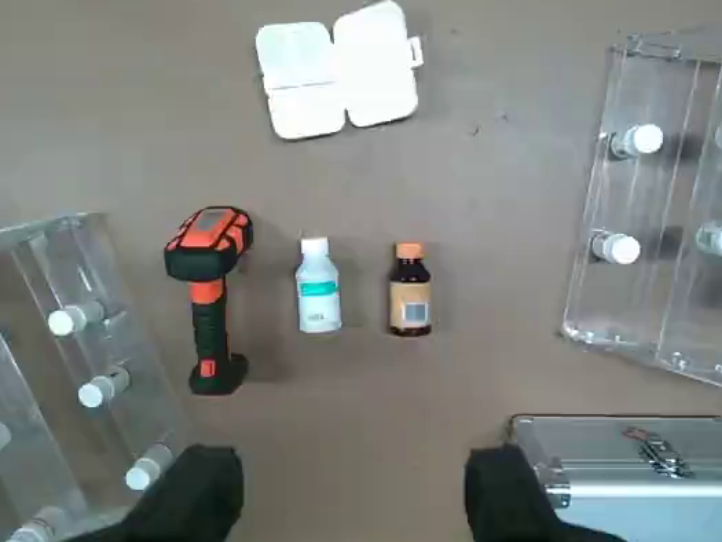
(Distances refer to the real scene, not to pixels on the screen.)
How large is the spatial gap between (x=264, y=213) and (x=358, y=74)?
17.7 cm

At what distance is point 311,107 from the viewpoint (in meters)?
0.552

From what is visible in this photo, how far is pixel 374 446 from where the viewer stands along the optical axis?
62.4 centimetres

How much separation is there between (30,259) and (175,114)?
0.785ft

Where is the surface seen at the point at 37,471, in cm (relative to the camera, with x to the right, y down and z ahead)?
(-33.6, 20.9, 56.0)

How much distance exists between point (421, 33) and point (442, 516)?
548mm

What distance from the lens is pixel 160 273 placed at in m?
0.615

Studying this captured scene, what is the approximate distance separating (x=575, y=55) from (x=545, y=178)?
0.414 feet

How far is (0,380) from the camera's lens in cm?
55.1

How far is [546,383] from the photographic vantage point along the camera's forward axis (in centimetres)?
59.4

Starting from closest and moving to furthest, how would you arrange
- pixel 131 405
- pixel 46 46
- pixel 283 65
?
pixel 283 65
pixel 46 46
pixel 131 405

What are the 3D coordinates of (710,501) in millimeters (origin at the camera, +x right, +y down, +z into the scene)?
(304, 201, 436)

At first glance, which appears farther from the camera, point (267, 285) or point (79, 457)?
point (79, 457)

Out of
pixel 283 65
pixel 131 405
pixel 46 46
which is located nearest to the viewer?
pixel 283 65

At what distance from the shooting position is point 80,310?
0.591m

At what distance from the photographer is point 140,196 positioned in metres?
0.603

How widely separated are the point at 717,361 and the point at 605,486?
0.776ft

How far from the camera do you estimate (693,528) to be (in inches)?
17.36

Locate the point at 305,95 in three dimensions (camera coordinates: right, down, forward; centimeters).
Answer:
(-5.5, -17.8, 55.0)

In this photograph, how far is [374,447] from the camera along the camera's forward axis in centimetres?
62.4

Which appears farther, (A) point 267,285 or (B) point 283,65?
(A) point 267,285

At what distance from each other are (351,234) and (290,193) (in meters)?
0.079
